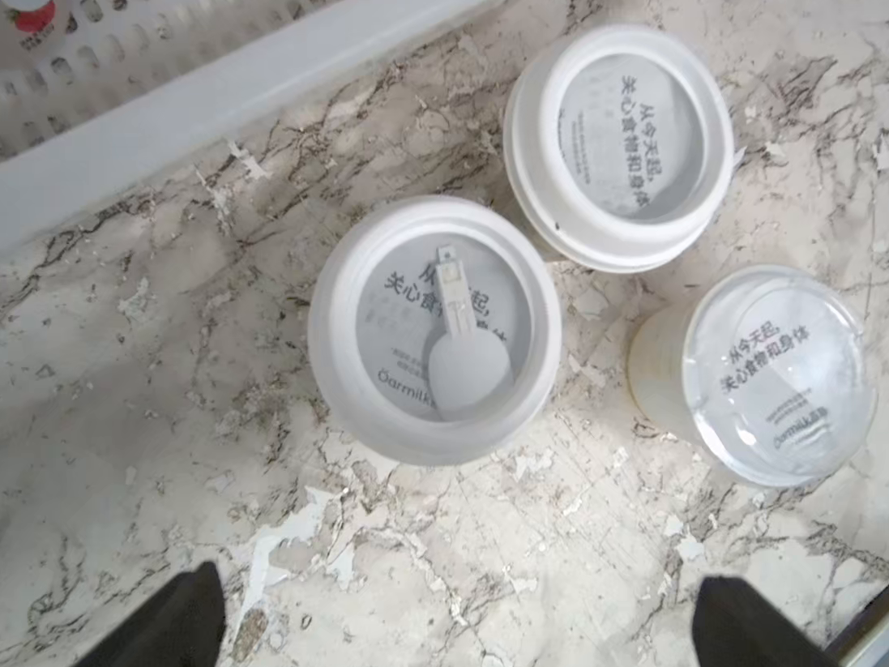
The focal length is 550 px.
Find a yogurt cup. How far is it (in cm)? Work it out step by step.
Location: (376, 311)
Opposite edges: (308, 331), (560, 331)
Size in pixels = 560 - 308 = 252 px
Actual size ≈ 6.6 cm
Depth = focal length · actual size / size in pixels = 550 · 6.6 / 252 = 14.4 cm
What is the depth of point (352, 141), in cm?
22.1
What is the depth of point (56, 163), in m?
0.105
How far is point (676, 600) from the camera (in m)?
0.229
